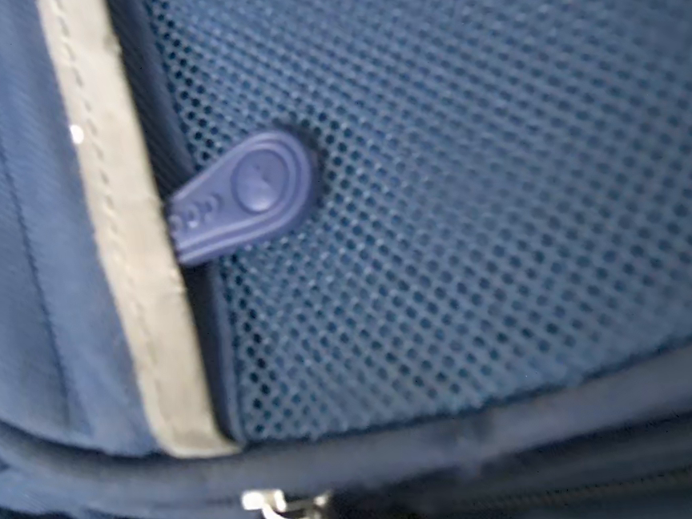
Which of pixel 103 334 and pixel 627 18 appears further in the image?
pixel 103 334

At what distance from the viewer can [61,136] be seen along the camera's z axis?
2.99 inches

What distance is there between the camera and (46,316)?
0.084 meters

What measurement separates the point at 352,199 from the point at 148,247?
0.096 feet

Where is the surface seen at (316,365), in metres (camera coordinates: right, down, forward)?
(-0.004, 0.013, 0.071)

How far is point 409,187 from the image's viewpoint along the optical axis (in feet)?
0.213

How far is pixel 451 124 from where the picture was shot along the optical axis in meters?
0.063

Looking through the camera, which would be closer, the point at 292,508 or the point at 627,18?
the point at 627,18

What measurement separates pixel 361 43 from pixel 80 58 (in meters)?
0.040

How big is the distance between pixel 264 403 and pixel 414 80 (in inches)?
1.74

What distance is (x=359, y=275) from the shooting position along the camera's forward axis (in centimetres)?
6.8

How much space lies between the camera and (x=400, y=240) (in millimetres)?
66

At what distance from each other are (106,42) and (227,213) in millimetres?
29

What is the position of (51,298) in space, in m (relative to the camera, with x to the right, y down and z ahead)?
(-0.045, 0.005, 0.083)

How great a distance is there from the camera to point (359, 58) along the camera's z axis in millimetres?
65

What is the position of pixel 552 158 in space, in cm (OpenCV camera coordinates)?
(2.3, -1.1, 6.0)

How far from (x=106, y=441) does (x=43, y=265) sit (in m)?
0.027

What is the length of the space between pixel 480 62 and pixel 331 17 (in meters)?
0.019

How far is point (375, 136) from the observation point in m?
0.065

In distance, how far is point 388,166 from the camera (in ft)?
0.213

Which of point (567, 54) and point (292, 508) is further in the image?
point (292, 508)
